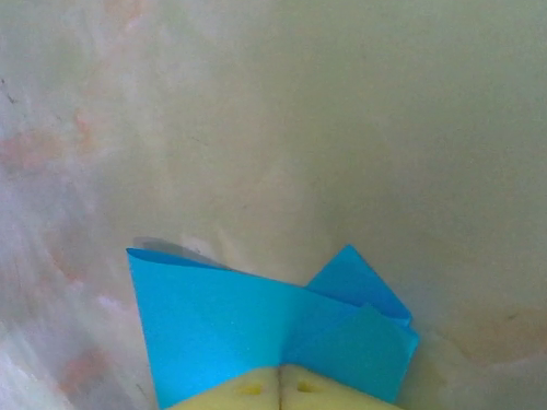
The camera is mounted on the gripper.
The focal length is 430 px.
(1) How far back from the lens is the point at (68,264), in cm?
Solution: 15.7
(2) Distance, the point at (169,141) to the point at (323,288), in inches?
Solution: 1.9
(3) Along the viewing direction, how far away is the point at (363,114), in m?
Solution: 0.066
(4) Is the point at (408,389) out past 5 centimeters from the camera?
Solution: yep
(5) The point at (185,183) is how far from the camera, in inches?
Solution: 3.9
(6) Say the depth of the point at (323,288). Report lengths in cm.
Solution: 7.9
